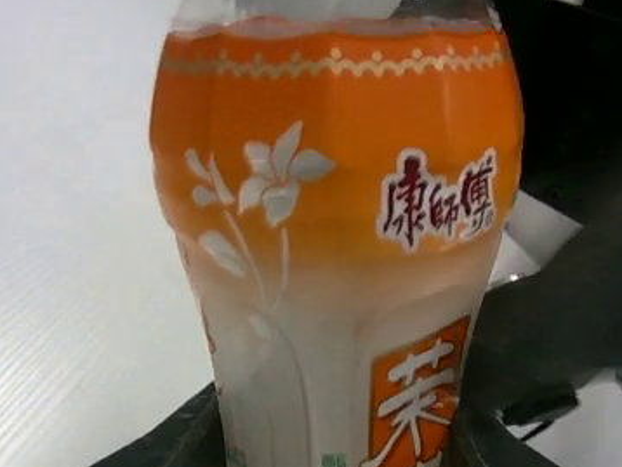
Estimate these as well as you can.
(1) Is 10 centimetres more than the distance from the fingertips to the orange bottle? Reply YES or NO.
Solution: YES
